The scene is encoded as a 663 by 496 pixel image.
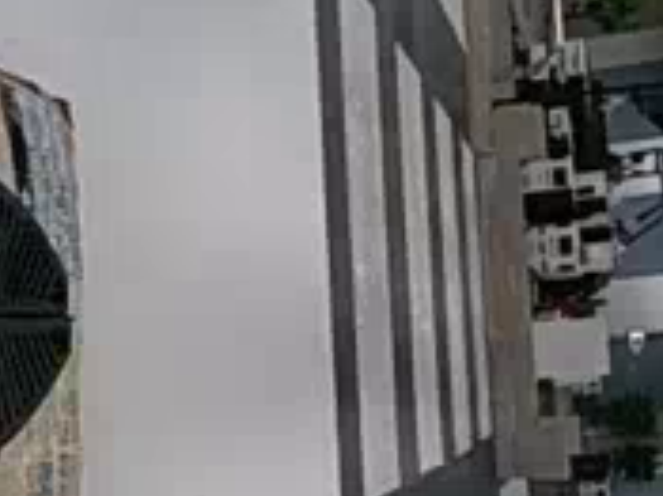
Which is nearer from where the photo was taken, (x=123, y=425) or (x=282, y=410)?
(x=123, y=425)

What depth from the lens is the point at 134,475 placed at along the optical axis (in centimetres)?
37.7

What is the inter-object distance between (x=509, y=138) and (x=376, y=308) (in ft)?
11.848

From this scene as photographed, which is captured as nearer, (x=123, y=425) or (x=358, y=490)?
(x=123, y=425)

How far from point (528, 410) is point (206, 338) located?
681.1cm

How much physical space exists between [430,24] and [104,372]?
523.9 cm

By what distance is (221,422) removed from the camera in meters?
0.467

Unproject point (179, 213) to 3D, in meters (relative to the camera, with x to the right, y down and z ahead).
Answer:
(-0.083, -0.018, 0.450)

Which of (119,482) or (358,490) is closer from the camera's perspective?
(119,482)

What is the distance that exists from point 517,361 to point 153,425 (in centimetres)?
684.4

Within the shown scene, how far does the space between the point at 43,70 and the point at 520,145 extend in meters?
6.679

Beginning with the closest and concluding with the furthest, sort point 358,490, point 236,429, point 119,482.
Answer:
1. point 119,482
2. point 236,429
3. point 358,490

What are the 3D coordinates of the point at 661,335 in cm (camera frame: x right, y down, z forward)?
(572.8, 153.6, 1427.7)

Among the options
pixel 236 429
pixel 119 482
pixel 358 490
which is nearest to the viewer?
pixel 119 482

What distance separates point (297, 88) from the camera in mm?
648

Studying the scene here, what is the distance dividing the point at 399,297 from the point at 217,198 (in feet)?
11.353

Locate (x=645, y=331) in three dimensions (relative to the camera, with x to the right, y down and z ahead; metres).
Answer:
(5.516, 1.484, 14.419)

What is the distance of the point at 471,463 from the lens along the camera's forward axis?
5.336 metres

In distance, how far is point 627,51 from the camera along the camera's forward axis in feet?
49.396

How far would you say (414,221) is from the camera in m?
4.431

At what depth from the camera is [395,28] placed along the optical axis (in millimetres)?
4381

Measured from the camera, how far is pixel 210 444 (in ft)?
1.479

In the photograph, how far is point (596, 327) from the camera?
8.546 metres
